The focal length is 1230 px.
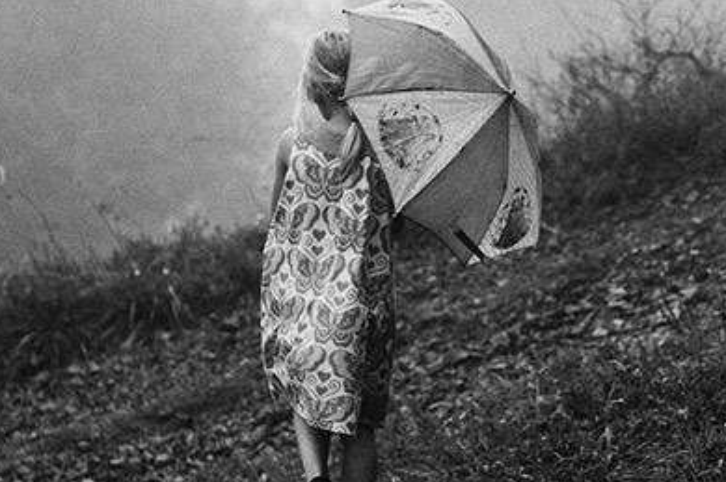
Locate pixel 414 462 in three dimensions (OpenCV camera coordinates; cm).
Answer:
(23, 98, 547)

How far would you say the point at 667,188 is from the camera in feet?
28.7

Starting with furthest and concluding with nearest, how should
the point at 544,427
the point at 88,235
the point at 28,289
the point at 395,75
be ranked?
the point at 88,235
the point at 28,289
the point at 544,427
the point at 395,75

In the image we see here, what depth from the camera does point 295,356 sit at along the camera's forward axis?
4813 mm

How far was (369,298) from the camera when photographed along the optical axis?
4.78m

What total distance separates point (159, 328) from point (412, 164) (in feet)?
16.0

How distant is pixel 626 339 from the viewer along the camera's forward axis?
20.7 feet

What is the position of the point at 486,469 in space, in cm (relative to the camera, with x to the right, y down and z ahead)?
(51, 93, 498)

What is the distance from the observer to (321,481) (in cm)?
462

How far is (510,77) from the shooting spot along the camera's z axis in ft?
15.0

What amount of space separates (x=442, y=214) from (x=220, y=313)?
4.76 meters

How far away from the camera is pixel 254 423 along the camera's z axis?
23.6 feet

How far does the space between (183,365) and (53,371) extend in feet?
3.28

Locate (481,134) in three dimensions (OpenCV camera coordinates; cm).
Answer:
(43, -39, 443)

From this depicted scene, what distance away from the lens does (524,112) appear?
181 inches

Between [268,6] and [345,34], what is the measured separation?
39.2m

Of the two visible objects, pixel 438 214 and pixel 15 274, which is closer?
pixel 438 214

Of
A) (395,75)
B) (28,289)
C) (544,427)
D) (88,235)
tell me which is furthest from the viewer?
(88,235)

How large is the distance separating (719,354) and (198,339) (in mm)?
4415

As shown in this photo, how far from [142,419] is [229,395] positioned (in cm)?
52

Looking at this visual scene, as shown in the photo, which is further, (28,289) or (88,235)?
(88,235)

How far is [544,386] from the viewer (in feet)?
18.5
